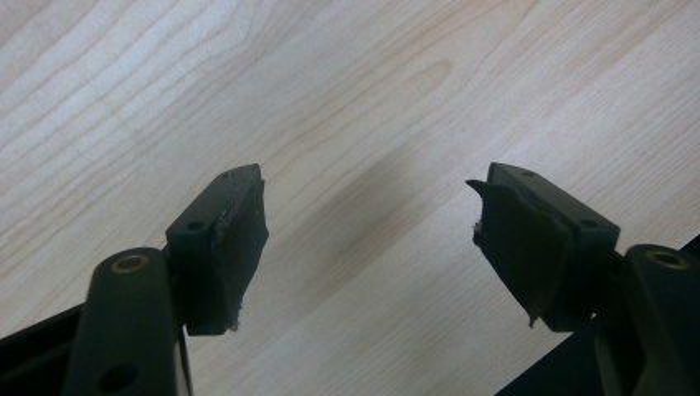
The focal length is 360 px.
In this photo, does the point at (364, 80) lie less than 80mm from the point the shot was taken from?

No.

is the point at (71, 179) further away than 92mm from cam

Yes.

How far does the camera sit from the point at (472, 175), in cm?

Somewhere near 14.9cm.

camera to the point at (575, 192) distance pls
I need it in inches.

Around 6.0in.

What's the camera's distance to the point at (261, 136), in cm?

Estimated at 14.5cm.

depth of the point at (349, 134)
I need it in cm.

The camera is 14.6cm from the point at (349, 134).

